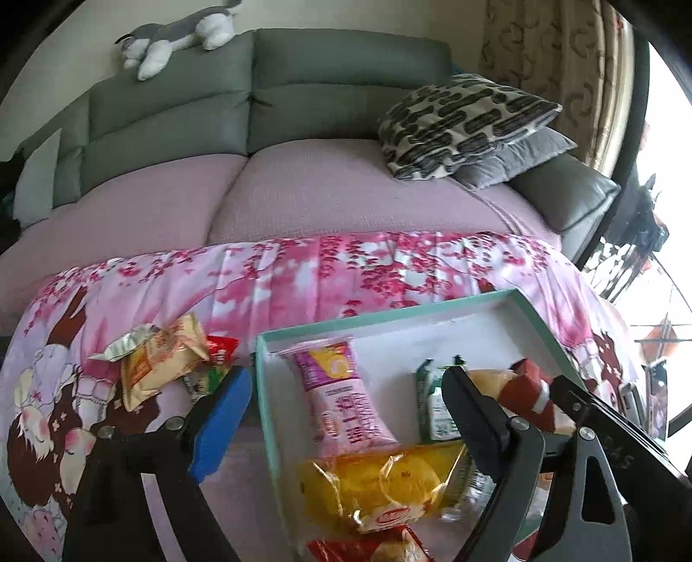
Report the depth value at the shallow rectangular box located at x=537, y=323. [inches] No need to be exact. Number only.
9
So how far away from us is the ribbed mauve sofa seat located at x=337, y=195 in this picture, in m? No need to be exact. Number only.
0.43
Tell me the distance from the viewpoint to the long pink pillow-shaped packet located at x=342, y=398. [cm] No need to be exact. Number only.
17
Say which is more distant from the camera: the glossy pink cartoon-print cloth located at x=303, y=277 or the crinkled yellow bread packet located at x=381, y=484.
glossy pink cartoon-print cloth
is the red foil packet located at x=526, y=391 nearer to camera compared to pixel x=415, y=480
nope
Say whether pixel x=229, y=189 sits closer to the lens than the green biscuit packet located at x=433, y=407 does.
nope
